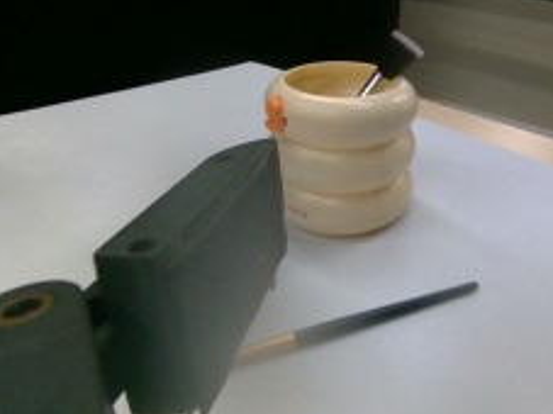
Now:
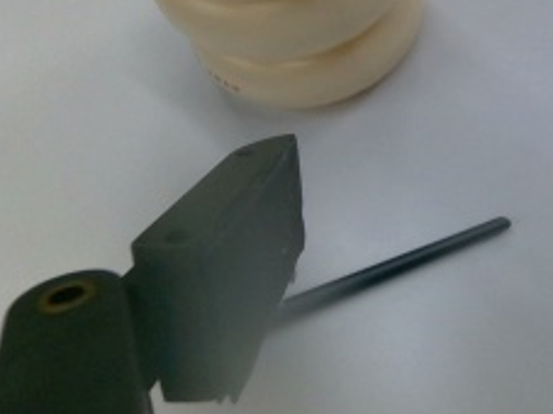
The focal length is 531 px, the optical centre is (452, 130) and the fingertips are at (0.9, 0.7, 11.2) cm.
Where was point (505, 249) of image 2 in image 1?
[474, 300]
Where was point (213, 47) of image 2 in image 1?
[299, 182]
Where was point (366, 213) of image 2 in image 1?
[377, 286]
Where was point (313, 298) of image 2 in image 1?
[318, 331]
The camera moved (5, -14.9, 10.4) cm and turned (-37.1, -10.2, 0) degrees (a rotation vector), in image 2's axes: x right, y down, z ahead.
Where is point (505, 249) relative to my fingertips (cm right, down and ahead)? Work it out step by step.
In image 1: (474, 300)
Lens distortion: small
Without the rotation = (474, 300) rotated by (37.1, 10.2, 0) degrees = (575, -58)
Parallax in y = -58 − 249 = -307 px
Pixels from centre = -58 − 130 = -188 px
Depth = (focal length × move down − pixels from centre × move ahead) ÷ parallax = (531 × (-14.9) − (-188) × 10.4) ÷ (-307) = (-7911.9 − (-1955.2)) ÷ (-307) = -5956.7 ÷ (-307) = 19.4 cm
Right of the camera = (x − centre x) × depth ÷ focal length = (505 − 452) × 19.4 ÷ 531 = 1.9 cm
Down from the camera = (y − centre y) × depth ÷ focal length = (249 − 130) × 19.4 ÷ 531 = 4.3 cm
From the fingertips = (right, down, depth) − fingertips = (1.9, 4.3, 19.4) − (0.9, 0.7, 11.2) = (1.0, 3.6, 8.2) cm
Would the fingertips close on that exact spot? no
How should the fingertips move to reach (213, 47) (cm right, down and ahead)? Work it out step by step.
In image 1: (299, 182)
Lens distortion: small
Without the rotation = (299, 182) rotated by (37.1, 10.2, 0) degrees = (384, -191)
Parallax in y = -191 − 47 = -238 px
Pixels from centre = -191 − 130 = -321 px
Depth = (focal length × move down − pixels from centre × move ahead) ÷ parallax = (531 × (-14.9) − (-321) × 10.4) ÷ (-238) = (-7911.9 − (-3338.4)) ÷ (-238) = -4573.5 ÷ (-238) = 19.2 cm
Right of the camera = (x − centre x) × depth ÷ focal length = (213 − 452) × 19.2 ÷ 531 = -8.6 cm
Down from the camera = (y − centre y) × depth ÷ focal length = (47 − 130) × 19.2 ÷ 531 = -3.0 cm
From the fingertips = (right, down, depth) − fingertips = (-8.6, -3.0, 19.2) − (0.9, 0.7, 11.2) = (-9.5, -3.7, 8.0) cm
Would the fingertips close on that exact spot? no
